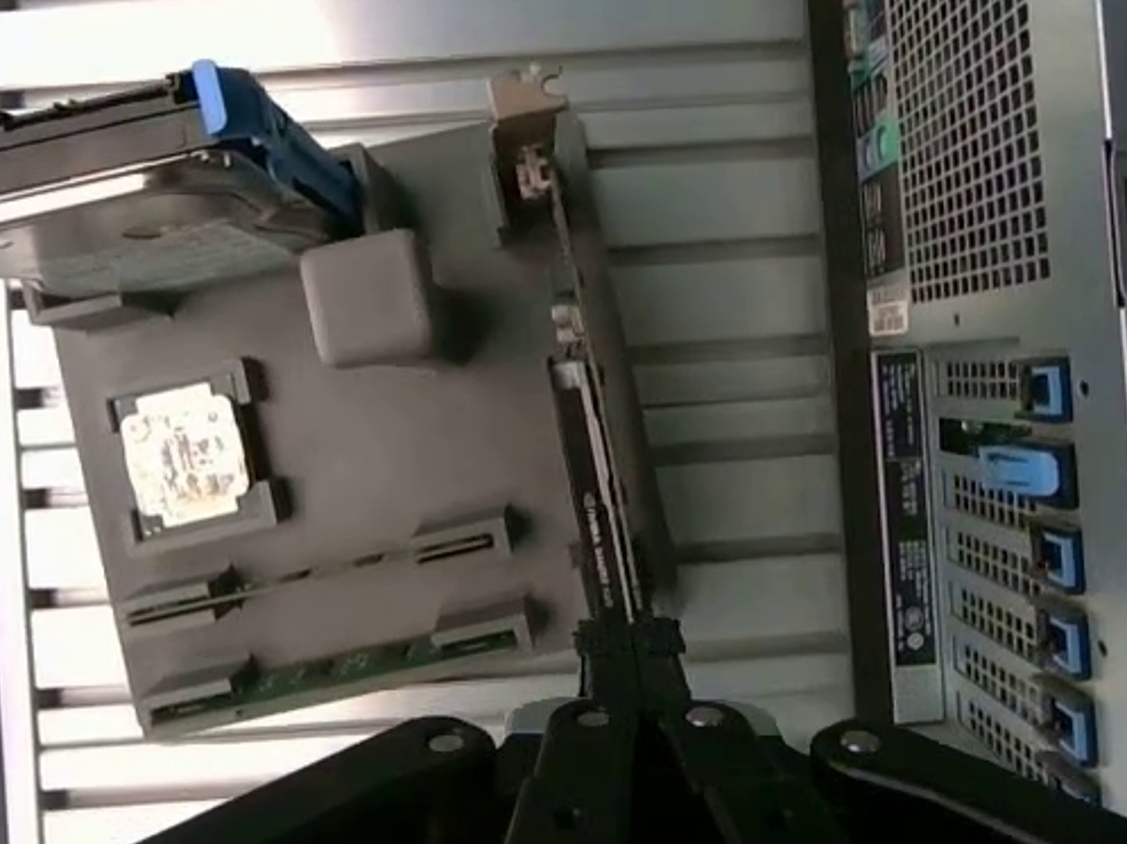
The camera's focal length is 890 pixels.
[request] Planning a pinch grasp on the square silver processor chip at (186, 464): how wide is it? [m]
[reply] Edge to edge, the square silver processor chip at (186, 464) spans 0.045 meters.
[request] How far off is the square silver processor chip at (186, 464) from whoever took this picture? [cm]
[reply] Seen from the camera, the square silver processor chip at (186, 464) lies at a depth of 33.0 centimeters.
